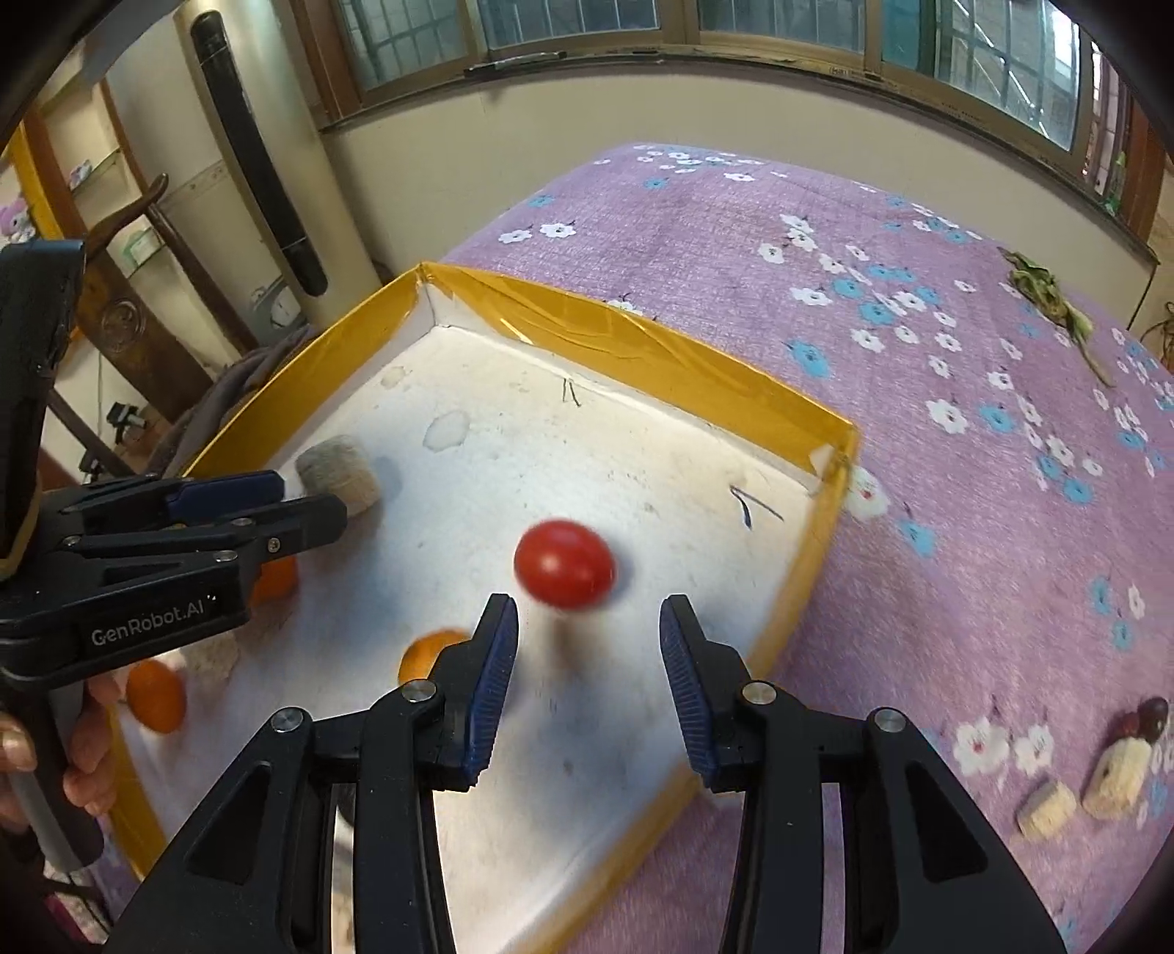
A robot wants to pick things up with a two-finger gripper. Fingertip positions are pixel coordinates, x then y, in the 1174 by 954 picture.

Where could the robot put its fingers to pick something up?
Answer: [[564, 645], [571, 515]]

